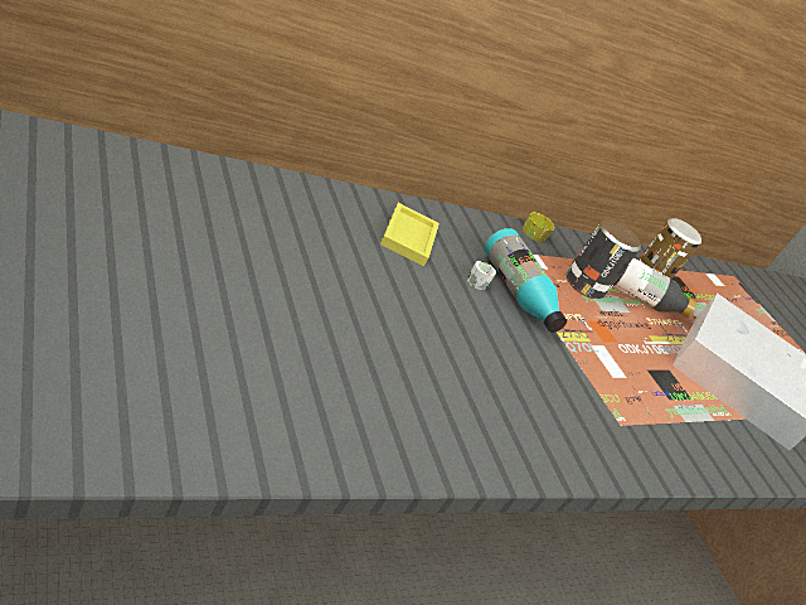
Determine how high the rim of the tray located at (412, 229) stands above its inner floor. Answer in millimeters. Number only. 8
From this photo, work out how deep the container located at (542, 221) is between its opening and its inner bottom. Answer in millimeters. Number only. 25
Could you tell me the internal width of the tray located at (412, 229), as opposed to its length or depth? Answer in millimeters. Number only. 55
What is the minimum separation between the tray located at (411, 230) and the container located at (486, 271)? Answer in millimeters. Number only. 66
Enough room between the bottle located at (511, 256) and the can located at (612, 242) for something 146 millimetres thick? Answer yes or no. No
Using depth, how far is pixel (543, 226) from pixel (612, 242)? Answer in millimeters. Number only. 183
